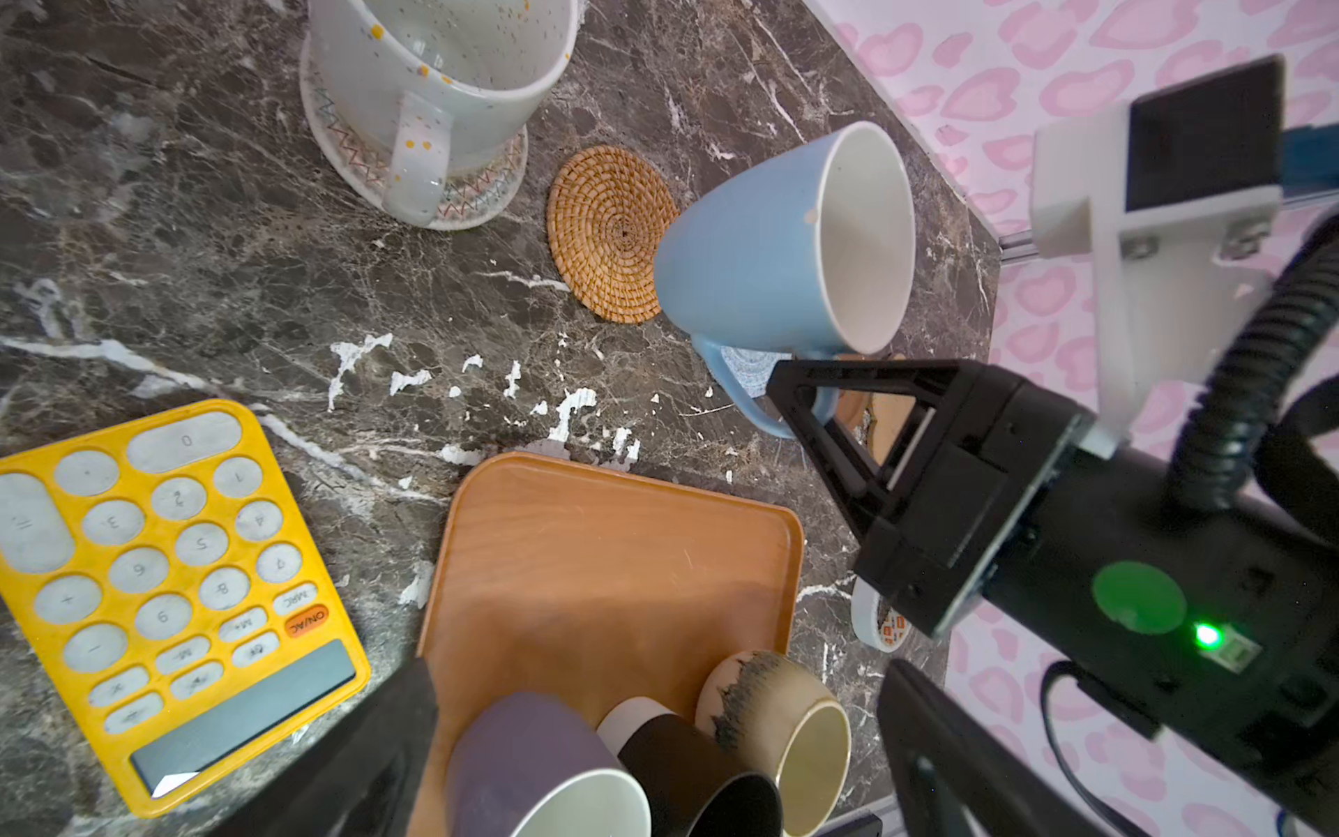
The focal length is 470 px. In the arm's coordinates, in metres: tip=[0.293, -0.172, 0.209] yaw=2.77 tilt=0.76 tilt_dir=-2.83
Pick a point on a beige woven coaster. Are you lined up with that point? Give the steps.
Beige woven coaster: pixel (478, 199)
Going straight down, the gripper lands at: (427, 513)
Gap right in the picture ≈ 0.025 m
Gap up in the picture ≈ 0.161 m
Picture right, in the arm's axes = (cos(yaw), sin(yaw)) = (cos(2.77), sin(2.77)) = (-0.932, 0.363)
Picture up, in the arm's axes = (-sin(yaw), cos(yaw)) = (-0.363, -0.932)
Move = gap right · picture right + gap up · picture up = 0.025 · (-0.932, 0.363) + 0.161 · (-0.363, -0.932) = (-0.082, -0.141) m
Target = tip + move = (0.293, -0.172) + (-0.082, -0.141) = (0.211, -0.313) m
Distance to move = √((-0.082)² + (-0.141)²) = 0.163 m
Lined up (within 0.02 m)? 0.163 ≥ 0.02, so no
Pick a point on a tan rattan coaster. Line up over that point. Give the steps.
Tan rattan coaster: pixel (609, 232)
Going straight down, the gripper lands at: (427, 513)
Gap right in the picture ≈ 0.110 m
Gap up in the picture ≈ 0.162 m
Picture right, in the arm's axes = (cos(yaw), sin(yaw)) = (cos(2.77), sin(2.77)) = (-0.932, 0.363)
Picture up, in the arm's axes = (-sin(yaw), cos(yaw)) = (-0.363, -0.932)
Move = gap right · picture right + gap up · picture up = 0.110 · (-0.932, 0.363) + 0.162 · (-0.363, -0.932) = (-0.161, -0.111) m
Target = tip + move = (0.293, -0.172) + (-0.161, -0.111) = (0.132, -0.283) m
Distance to move = √((-0.161)² + (-0.111)²) = 0.196 m
Already lined up (within 0.02 m)? 0.196 ≥ 0.02, so no
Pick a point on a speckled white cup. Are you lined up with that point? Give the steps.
Speckled white cup: pixel (434, 72)
Going straight down, the gripper lands at: (427, 513)
Gap right in the picture ≈ -0.017 m
Gap up in the picture ≈ 0.161 m
Picture right, in the arm's axes = (cos(yaw), sin(yaw)) = (cos(2.77), sin(2.77)) = (-0.932, 0.363)
Picture up, in the arm's axes = (-sin(yaw), cos(yaw)) = (-0.363, -0.932)
Move = gap right · picture right + gap up · picture up = -0.017 · (-0.932, 0.363) + 0.161 · (-0.363, -0.932) = (-0.043, -0.156) m
Target = tip + move = (0.293, -0.172) + (-0.043, -0.156) = (0.250, -0.328) m
Distance to move = √((-0.043)² + (-0.156)²) = 0.162 m
Lined up (within 0.02 m)? 0.162 ≥ 0.02, so no
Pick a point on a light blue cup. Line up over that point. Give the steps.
Light blue cup: pixel (783, 246)
Going straight down, the gripper lands at: (427, 513)
Gap right in the picture ≈ 0.089 m
Gap up in the picture ≈ 0.109 m
Picture right, in the arm's axes = (cos(yaw), sin(yaw)) = (cos(2.77), sin(2.77)) = (-0.932, 0.363)
Picture up, in the arm's axes = (-sin(yaw), cos(yaw)) = (-0.363, -0.932)
Move = gap right · picture right + gap up · picture up = 0.089 · (-0.932, 0.363) + 0.109 · (-0.363, -0.932) = (-0.123, -0.069) m
Target = tip + move = (0.293, -0.172) + (-0.123, -0.069) = (0.170, -0.241) m
Distance to move = √((-0.123)² + (-0.069)²) = 0.141 m
Already lined up (within 0.02 m)? 0.141 ≥ 0.02, so no
